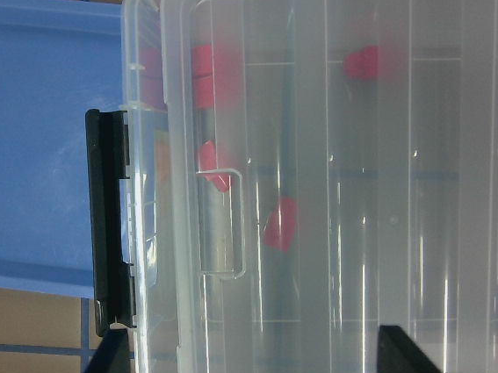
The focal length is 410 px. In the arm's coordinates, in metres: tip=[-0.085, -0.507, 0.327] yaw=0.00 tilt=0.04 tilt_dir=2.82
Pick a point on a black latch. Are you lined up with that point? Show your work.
Black latch: at (106, 130)
Going straight down, the gripper lands at: (240, 211)
Offset right in the image: about -0.104 m
Offset up in the image: about 0.089 m
Image right, in the arm's axes = (cos(yaw), sin(yaw)) = (cos(0.00), sin(0.00)) = (1.000, 0.000)
Image up, in the arm's axes = (-sin(yaw), cos(yaw)) = (0.000, 1.000)
Move = offset right * image right + offset up * image up = -0.104 * (1.000, 0.000) + 0.089 * (0.000, 1.000) = (-0.104, 0.089) m
Target = tip + move = (-0.085, -0.507) + (-0.104, 0.089) = (-0.189, -0.418) m
Length of the move = sqrt((-0.104)^2 + 0.089^2) = 0.137 m
Lined up (within 0.02 m)? 0.137 >= 0.02, so no
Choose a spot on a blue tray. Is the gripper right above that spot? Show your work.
Blue tray: at (30, 62)
Going straight down, the gripper lands at: (240, 211)
Offset right in the image: about -0.245 m
Offset up in the image: about 0.177 m
Image right, in the arm's axes = (cos(yaw), sin(yaw)) = (cos(0.00), sin(0.00)) = (1.000, 0.000)
Image up, in the arm's axes = (-sin(yaw), cos(yaw)) = (0.000, 1.000)
Move = offset right * image right + offset up * image up = -0.245 * (1.000, 0.000) + 0.177 * (0.000, 1.000) = (-0.245, 0.177) m
Target = tip + move = (-0.085, -0.507) + (-0.245, 0.177) = (-0.330, -0.330) m
Length of the move = sqrt((-0.245)^2 + 0.177^2) = 0.302 m
Lined up (within 0.02 m)? 0.302 >= 0.02, so no
